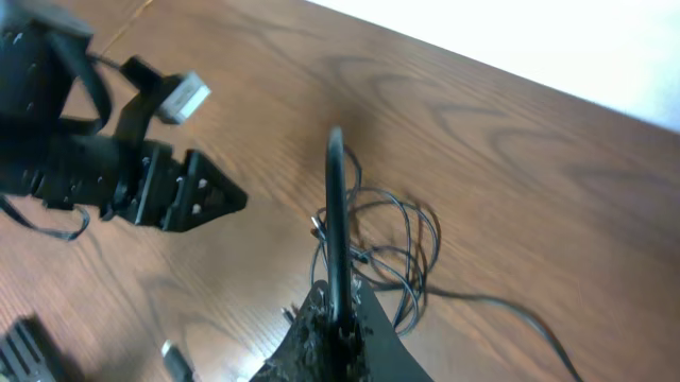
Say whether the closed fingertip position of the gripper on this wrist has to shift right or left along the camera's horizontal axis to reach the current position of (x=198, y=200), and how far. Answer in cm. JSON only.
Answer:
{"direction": "left", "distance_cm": 11.1}

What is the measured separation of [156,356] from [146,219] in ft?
1.129

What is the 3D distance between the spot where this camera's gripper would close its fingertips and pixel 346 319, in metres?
0.026

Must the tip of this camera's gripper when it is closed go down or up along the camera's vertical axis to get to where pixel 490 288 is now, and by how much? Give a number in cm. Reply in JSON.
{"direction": "down", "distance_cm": 8.3}

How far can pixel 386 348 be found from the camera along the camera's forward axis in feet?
0.199

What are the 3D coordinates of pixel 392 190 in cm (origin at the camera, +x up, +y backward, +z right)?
(-0.1, -48.4, 7.8)

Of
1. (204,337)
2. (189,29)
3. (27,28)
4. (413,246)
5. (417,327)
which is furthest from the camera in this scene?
(189,29)

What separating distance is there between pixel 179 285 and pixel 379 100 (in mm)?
419

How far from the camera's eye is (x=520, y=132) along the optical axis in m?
0.466

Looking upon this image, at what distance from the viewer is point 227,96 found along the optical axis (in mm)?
627

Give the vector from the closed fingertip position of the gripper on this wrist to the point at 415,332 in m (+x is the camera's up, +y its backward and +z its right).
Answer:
(-0.138, -0.319, 0.095)

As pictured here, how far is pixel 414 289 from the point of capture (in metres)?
0.430

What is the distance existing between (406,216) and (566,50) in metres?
0.283

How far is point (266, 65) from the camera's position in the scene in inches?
24.78

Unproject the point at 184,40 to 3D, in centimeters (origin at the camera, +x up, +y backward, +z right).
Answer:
(31.0, -71.3, -31.8)

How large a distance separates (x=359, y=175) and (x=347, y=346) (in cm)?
44.6

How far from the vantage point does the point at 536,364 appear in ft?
1.220

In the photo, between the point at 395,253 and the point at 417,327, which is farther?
the point at 395,253

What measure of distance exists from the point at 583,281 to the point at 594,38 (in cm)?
27.4

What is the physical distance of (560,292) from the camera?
0.389 meters

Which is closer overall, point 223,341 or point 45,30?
point 45,30

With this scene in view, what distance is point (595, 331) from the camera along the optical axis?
0.369 meters

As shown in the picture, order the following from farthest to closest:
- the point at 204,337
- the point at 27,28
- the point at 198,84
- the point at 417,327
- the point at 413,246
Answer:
the point at 204,337 > the point at 413,246 > the point at 417,327 > the point at 198,84 > the point at 27,28

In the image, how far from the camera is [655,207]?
39.5 centimetres

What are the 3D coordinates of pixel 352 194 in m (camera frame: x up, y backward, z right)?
(-0.008, -0.496, 0.022)

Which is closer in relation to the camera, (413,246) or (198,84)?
(198,84)

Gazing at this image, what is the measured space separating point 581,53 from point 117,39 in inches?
35.07
